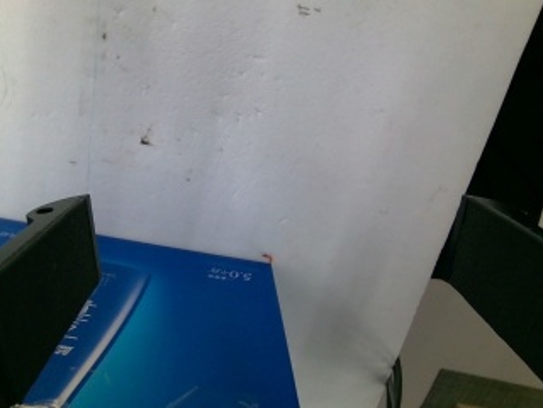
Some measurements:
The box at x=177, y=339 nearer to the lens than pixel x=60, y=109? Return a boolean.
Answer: True
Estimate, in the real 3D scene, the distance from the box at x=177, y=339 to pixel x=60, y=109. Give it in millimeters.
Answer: It comes to 182 millimeters.
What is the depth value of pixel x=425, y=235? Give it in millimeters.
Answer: Roughly 320 millimeters.
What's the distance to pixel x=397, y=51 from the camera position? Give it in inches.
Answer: Maybe 10.6 inches.
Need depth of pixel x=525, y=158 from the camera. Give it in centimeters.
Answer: Looks like 37.2 centimeters.
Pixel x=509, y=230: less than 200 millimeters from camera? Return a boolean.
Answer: True
